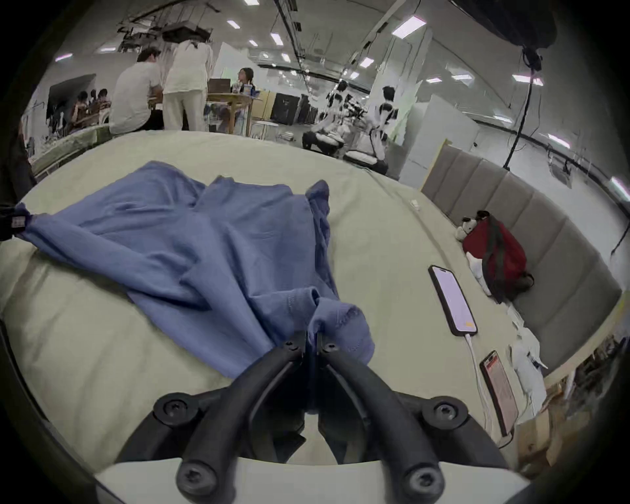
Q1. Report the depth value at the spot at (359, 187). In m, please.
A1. 0.599

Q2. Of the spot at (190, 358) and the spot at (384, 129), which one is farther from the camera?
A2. spot at (384, 129)

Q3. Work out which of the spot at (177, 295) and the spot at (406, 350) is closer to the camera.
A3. spot at (177, 295)

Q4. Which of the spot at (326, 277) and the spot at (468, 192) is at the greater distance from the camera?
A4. spot at (468, 192)

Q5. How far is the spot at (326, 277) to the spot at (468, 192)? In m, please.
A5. 0.821

